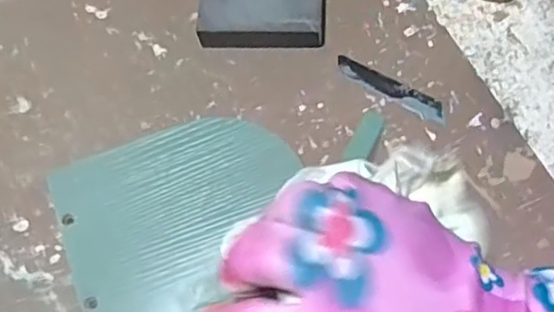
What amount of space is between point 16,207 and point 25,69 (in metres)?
0.116

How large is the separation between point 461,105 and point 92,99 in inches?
11.48

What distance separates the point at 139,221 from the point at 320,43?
0.198 m

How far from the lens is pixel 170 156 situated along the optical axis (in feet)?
1.587

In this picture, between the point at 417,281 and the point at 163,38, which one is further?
the point at 163,38

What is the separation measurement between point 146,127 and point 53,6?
0.145 metres

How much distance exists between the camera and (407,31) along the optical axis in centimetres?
51.9

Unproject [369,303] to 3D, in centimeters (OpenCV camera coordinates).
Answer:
(3.2, 5.0, 21.4)

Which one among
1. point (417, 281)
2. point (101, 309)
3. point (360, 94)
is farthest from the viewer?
point (360, 94)

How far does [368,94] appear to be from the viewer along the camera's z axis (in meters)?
0.500

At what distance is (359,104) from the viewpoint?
499 millimetres

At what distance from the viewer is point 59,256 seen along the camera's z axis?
0.477 metres

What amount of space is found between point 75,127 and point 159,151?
76 millimetres

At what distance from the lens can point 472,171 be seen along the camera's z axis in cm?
46.2

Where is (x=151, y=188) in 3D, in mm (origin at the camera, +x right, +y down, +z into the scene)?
(-89, 23, 476)

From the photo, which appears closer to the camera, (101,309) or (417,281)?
(417,281)

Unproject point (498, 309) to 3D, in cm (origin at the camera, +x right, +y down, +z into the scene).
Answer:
(8.4, 5.9, 23.4)

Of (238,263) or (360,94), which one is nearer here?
(238,263)

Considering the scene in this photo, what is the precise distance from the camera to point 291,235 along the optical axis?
22.3cm

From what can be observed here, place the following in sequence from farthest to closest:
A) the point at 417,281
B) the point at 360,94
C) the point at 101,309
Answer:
the point at 360,94, the point at 101,309, the point at 417,281

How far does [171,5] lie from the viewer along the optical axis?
21.67 inches

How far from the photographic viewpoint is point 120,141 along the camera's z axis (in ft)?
1.658

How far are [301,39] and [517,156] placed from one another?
19.3cm
